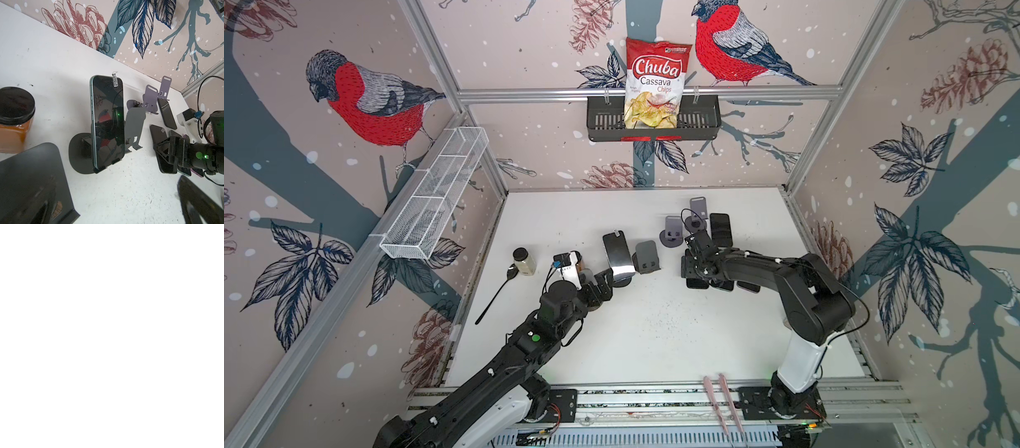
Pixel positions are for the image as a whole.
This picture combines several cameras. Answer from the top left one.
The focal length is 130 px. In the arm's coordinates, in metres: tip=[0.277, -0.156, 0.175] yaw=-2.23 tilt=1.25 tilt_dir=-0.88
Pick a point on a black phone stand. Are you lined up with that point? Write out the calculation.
Black phone stand: pixel (77, 155)
Where the gripper would land if lowered vertically: (70, 201)
Gap right in the image ~ 0.016 m
Gap up in the image ~ 0.079 m
Image right, in the arm's axes = (cos(yaw), sin(yaw)) = (cos(-2.23), sin(-2.23)) = (-0.612, -0.790)
Image up, in the arm's axes = (-sin(yaw), cos(yaw)) = (0.790, -0.612)
Move = gap right * image right + gap up * image up = 0.016 * (-0.612, -0.790) + 0.079 * (0.790, -0.612) = (0.053, -0.061) m
Target = tip + move = (0.277, -0.156) + (0.053, -0.061) = (0.330, -0.217) m
Distance to move = sqrt(0.053**2 + (-0.061)**2) = 0.081 m
Lined up (within 0.02 m)? 0.081 >= 0.02, so no
